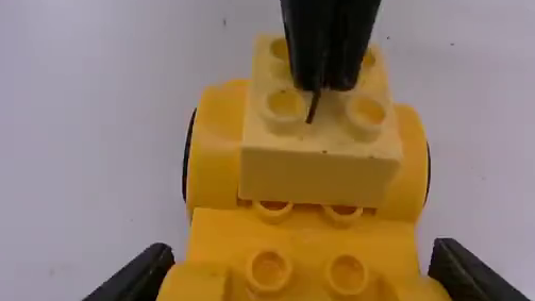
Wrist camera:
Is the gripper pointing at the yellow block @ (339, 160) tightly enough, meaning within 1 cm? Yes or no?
no

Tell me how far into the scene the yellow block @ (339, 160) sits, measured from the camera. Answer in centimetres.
8.3

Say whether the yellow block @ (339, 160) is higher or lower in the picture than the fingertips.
higher

